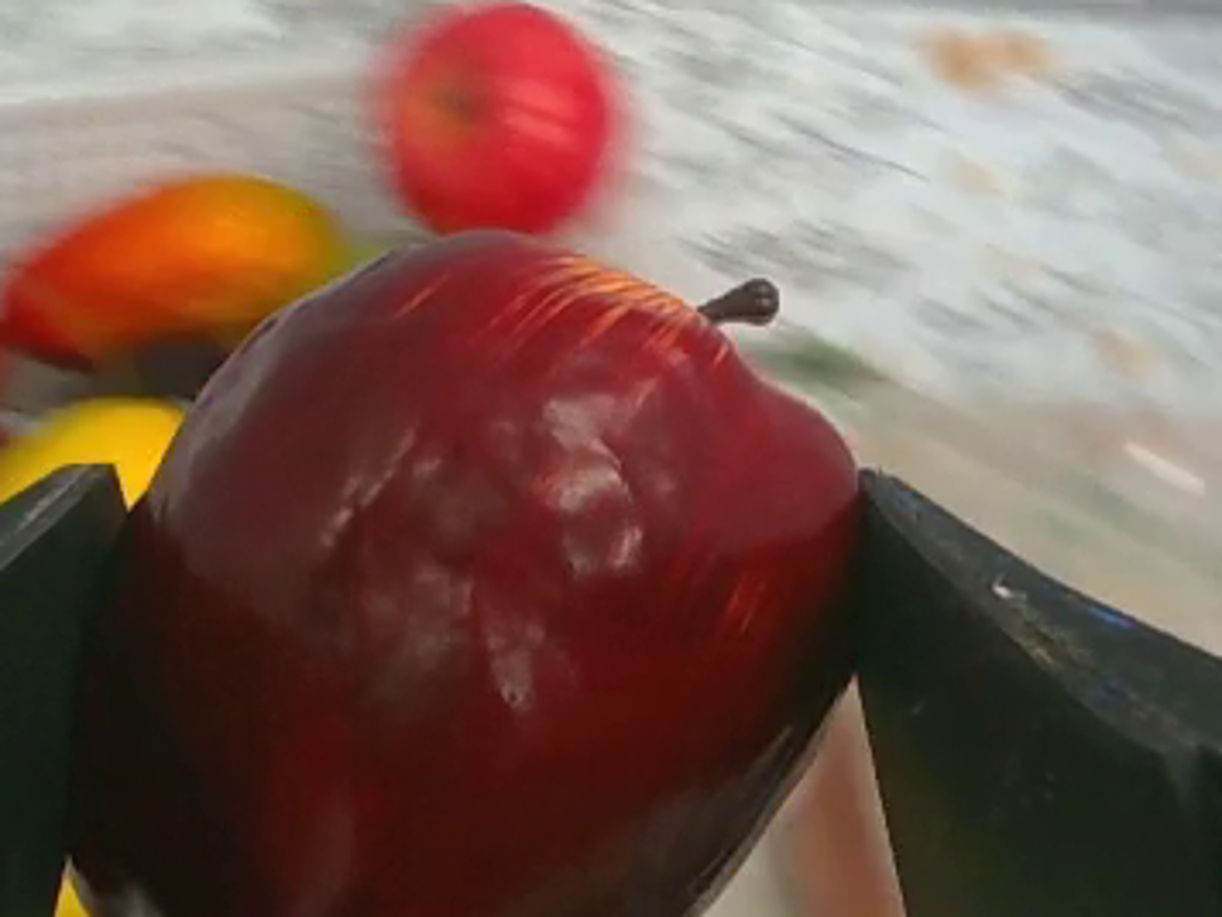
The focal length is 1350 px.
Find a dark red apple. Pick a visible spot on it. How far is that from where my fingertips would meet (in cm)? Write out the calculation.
Where the fingertips would meet: at (479, 502), depth: about 14.9 cm
Dark red apple: at (468, 661), depth: about 10.6 cm
Forward = object depth - fingertip depth = 10.6 - 14.9 = -4.3 cm
Right of the fingertips: about 0.0 cm
Down from the fingertips: about 0.7 cm
Total distance = sqrt(forward^2 + right^2 + down^2) = sqrt((-4.3)^2 + 0.0^2 + 0.7^2) = 4.4 cm
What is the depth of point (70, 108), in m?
0.410
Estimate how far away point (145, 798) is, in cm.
12.0
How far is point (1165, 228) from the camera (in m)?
0.662
